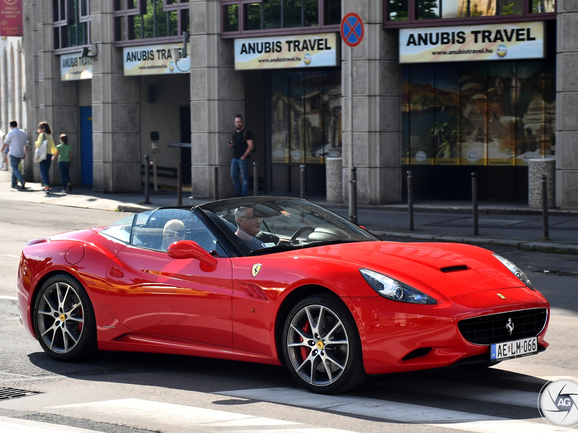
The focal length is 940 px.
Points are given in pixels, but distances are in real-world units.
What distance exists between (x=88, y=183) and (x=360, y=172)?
12.5 meters

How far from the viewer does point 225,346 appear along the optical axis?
21.5ft

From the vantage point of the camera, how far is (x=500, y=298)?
5975mm

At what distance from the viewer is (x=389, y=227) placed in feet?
54.9

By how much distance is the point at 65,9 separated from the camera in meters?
29.2

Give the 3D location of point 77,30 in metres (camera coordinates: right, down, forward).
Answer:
(-6.49, -5.72, 28.84)

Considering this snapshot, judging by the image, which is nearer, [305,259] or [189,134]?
[305,259]

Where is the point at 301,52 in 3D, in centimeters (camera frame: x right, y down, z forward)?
(30, -382, 2176)

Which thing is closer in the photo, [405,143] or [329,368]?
[329,368]

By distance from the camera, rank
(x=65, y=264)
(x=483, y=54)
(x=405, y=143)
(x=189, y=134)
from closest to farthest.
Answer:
(x=65, y=264)
(x=483, y=54)
(x=405, y=143)
(x=189, y=134)

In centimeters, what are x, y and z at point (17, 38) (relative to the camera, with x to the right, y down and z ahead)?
(-1128, -739, 3914)

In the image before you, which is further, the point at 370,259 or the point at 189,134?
the point at 189,134

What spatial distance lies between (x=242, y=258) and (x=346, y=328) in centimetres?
106

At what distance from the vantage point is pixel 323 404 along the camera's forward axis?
5801 mm

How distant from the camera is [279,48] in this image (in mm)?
22214

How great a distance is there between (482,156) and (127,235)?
50.5ft

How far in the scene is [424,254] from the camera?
6539 millimetres

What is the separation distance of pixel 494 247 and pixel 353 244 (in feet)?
26.5

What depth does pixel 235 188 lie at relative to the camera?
2361 cm

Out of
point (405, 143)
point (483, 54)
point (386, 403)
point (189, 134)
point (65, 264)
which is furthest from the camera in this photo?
point (189, 134)

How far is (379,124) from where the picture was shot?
2023 cm

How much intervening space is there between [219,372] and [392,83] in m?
14.3

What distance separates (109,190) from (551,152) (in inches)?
497
